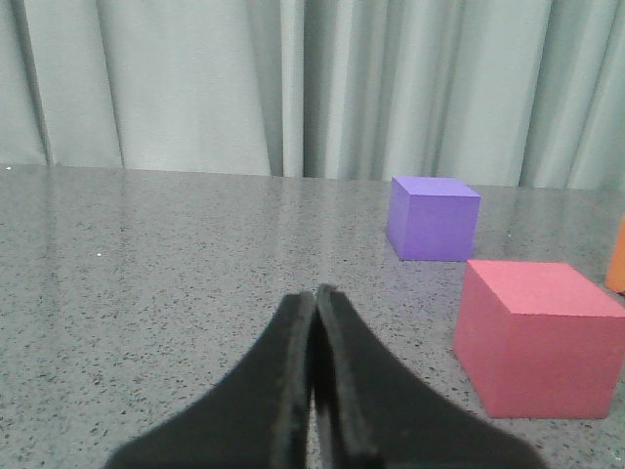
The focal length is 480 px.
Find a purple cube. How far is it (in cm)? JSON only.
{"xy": [433, 210], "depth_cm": 40.0}
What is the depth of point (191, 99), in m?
0.624
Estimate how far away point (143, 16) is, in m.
0.591
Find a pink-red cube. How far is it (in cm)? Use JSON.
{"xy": [539, 341], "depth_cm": 22.5}
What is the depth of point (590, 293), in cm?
24.2
